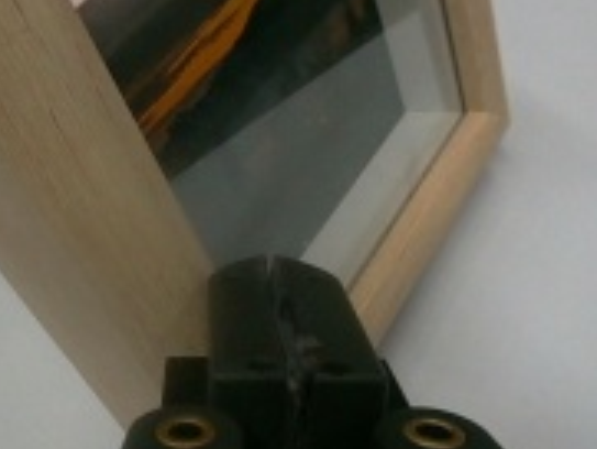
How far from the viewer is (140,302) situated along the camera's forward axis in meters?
0.088

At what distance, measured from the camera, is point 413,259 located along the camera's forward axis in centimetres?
16.1

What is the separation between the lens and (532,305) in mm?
170

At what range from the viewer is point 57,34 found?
7.6 centimetres

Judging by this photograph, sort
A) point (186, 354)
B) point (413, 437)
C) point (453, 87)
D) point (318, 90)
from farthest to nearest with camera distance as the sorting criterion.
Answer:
point (453, 87)
point (318, 90)
point (186, 354)
point (413, 437)

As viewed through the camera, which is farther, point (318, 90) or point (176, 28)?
point (318, 90)

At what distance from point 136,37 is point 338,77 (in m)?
0.060

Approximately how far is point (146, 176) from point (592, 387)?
0.112 m

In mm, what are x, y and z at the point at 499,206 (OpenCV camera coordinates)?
(49, -4, 190)

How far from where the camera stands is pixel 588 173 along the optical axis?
0.198 m

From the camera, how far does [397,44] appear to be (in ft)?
0.556

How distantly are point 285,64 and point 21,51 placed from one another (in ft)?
0.204

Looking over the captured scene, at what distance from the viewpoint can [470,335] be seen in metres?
0.165

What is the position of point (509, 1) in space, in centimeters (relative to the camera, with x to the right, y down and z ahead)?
(6.6, -7.1, 24.7)

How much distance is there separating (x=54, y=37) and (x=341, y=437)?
0.172ft

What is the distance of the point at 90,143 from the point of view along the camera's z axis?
80 mm

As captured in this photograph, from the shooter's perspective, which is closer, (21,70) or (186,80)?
(21,70)

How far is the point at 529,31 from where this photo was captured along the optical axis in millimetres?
237

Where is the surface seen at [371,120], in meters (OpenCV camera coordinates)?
(0.015, -0.022, 0.163)

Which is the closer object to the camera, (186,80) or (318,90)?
(186,80)

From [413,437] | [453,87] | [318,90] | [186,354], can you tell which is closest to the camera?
[413,437]
